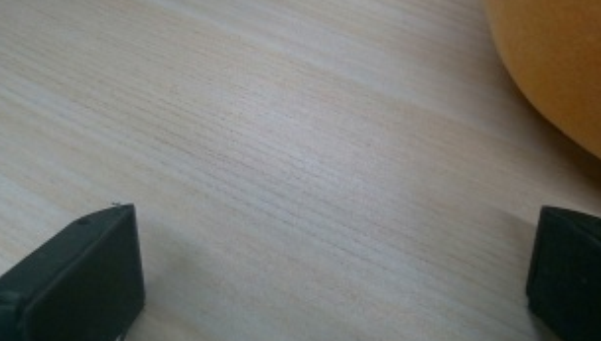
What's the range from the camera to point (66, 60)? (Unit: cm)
13.9 cm
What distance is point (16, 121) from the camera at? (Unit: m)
0.127 m
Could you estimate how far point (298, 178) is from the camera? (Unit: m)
0.118 m
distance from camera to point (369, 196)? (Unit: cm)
11.5 cm
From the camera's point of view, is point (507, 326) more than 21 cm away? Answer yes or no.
no
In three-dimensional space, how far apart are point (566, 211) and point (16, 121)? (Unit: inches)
5.7 in
